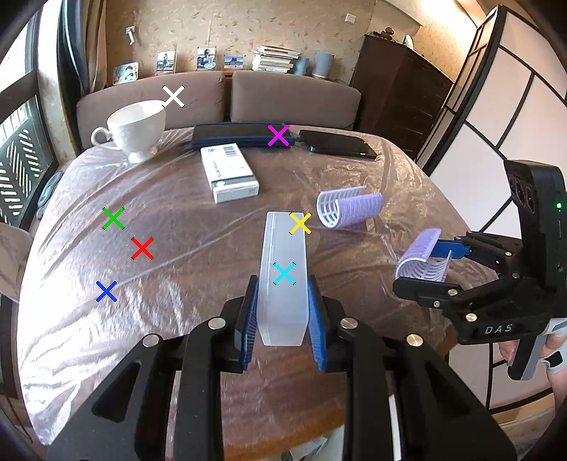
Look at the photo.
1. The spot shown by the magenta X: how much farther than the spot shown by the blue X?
17.7 cm
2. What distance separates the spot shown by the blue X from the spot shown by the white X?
124.0 cm
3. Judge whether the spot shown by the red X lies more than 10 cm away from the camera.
yes
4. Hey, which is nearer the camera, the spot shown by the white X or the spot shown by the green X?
the spot shown by the green X
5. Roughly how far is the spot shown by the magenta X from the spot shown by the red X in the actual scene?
25.6 cm
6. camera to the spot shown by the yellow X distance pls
14.4 cm
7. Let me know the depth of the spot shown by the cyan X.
11.9 cm
